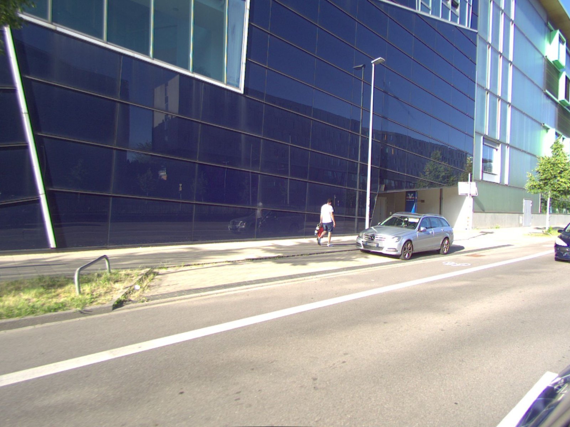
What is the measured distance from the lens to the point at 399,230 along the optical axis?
11.7m

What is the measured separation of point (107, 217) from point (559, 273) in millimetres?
12169

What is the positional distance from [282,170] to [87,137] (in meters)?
7.29

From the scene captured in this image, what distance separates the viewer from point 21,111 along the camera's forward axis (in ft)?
28.7

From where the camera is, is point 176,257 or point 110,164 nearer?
point 176,257

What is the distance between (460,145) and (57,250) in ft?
83.3

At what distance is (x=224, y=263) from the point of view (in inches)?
355

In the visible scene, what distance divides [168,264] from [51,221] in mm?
3662

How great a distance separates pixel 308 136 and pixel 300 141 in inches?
24.5

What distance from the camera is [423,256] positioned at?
39.9 ft

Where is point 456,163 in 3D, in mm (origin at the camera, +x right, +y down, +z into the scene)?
(12182, -3451, 25428)

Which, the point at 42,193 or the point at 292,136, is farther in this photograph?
the point at 292,136

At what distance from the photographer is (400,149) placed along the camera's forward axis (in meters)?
20.4

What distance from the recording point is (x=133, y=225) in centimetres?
1075

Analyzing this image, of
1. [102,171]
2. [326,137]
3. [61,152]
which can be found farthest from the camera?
[326,137]

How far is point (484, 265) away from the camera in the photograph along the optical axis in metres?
10.3

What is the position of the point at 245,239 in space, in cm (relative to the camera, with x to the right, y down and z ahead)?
(-151, 96, 1349)

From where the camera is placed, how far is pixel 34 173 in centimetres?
896

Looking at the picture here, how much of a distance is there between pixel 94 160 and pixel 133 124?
156 centimetres

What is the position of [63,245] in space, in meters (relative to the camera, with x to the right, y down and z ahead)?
(-6.03, 0.84, 9.44)

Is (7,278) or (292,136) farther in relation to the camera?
(292,136)

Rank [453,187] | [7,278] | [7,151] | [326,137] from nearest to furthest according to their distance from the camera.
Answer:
[7,278]
[7,151]
[326,137]
[453,187]

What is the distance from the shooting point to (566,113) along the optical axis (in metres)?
45.2
